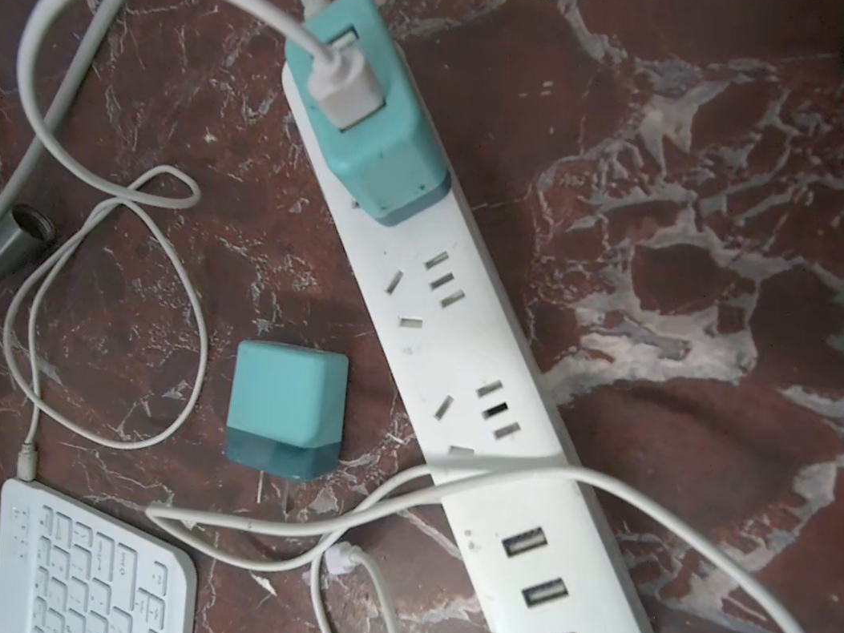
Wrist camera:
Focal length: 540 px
Straight-line distance, the teal cube charger at pixel (292, 383) to the white plastic power strip at pixel (559, 600): 4.3 inches.
For the teal cube charger at pixel (292, 383), the width is 1.8 inches.
Of the teal cube charger at pixel (292, 383) and the white plastic power strip, the one farther from the camera is the teal cube charger.
